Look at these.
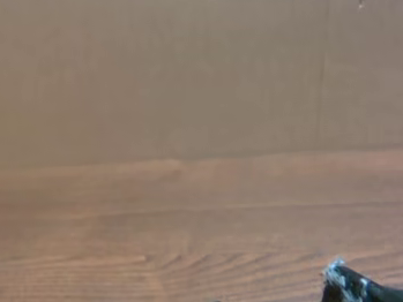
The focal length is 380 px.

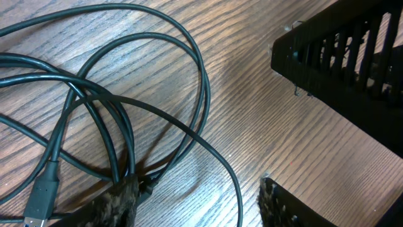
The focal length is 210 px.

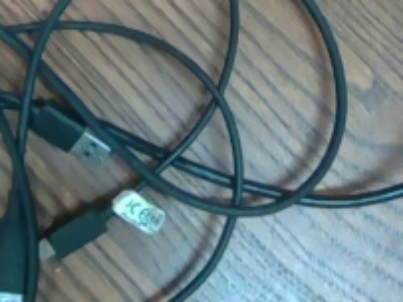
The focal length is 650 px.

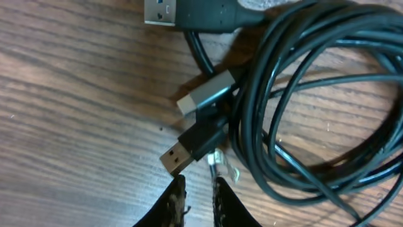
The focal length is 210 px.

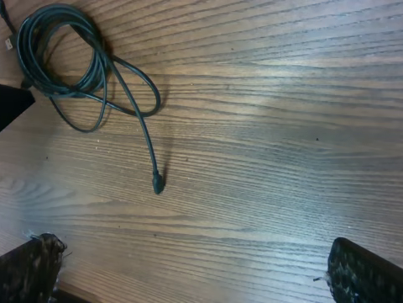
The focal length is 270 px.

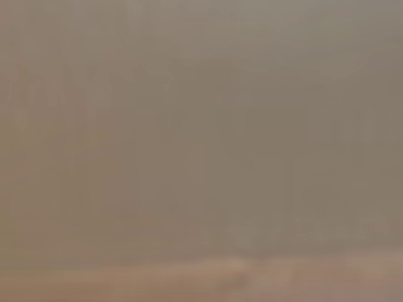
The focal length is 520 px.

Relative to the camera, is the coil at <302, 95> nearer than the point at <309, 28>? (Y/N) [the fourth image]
N
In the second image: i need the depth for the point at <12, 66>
around 12.7 centimeters
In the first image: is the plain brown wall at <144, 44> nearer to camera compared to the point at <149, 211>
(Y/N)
N
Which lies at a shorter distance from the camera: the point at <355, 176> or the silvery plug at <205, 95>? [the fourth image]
the silvery plug at <205, 95>
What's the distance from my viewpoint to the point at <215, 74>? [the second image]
around 17.5 centimeters
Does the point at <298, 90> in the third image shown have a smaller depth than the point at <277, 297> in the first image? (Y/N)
Y
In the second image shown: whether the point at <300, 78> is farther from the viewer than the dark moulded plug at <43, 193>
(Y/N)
N
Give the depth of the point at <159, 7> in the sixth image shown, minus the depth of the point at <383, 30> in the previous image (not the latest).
40.1 centimeters
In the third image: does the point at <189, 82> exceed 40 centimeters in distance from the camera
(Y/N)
N
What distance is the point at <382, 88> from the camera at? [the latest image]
around 58.4 centimeters
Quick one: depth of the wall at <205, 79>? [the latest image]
around 60.3 centimeters
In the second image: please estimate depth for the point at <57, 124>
around 13.6 centimeters
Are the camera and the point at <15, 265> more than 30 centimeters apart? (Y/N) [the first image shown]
Y
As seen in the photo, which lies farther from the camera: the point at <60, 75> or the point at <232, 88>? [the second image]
the point at <232, 88>
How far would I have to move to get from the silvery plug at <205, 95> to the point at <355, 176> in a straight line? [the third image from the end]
around 10.8 centimeters
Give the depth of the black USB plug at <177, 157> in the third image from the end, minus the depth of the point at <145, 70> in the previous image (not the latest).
-18.1 centimeters
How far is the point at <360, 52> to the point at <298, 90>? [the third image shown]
around 3.2 centimeters
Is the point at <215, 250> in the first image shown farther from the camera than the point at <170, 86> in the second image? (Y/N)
Y
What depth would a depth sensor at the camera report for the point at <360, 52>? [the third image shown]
around 27.6 centimeters
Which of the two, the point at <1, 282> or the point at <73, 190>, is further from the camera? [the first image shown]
the point at <73, 190>
